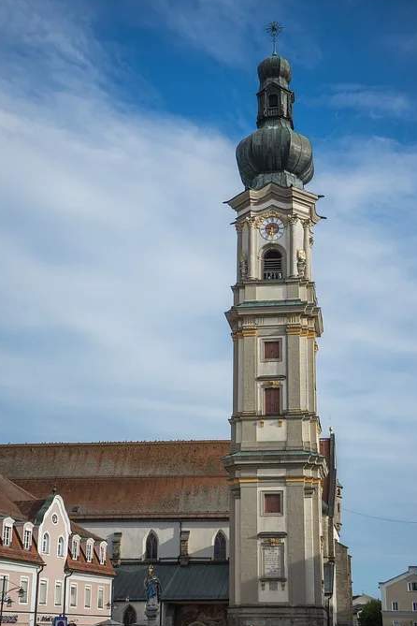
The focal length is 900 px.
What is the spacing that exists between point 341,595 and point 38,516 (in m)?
26.6

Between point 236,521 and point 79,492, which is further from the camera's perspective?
point 79,492

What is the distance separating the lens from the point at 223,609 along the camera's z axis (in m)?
54.9

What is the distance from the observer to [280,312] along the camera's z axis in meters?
51.6

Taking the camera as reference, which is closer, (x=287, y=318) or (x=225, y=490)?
(x=287, y=318)

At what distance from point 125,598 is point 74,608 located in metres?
7.98

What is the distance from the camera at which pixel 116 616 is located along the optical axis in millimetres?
55837

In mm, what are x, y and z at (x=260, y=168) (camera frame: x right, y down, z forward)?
(3280, -9102, 56991)

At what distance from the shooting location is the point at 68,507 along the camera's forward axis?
2457 inches

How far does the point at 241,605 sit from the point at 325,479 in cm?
2073

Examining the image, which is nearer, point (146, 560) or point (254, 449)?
point (254, 449)

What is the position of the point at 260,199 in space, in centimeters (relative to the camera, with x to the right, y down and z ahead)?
(316, -689, 5493)

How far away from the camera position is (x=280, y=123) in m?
57.7

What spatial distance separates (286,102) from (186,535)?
29292 mm

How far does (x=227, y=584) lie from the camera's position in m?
55.9

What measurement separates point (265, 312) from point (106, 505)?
65.1 feet

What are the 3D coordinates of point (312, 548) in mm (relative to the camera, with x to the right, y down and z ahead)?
(5516, 12466, 47710)

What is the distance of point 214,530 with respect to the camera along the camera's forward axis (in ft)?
197

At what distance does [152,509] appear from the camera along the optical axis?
61.4 m

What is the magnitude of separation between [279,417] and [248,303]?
23.0 ft

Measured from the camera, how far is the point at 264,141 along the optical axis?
56.7 meters
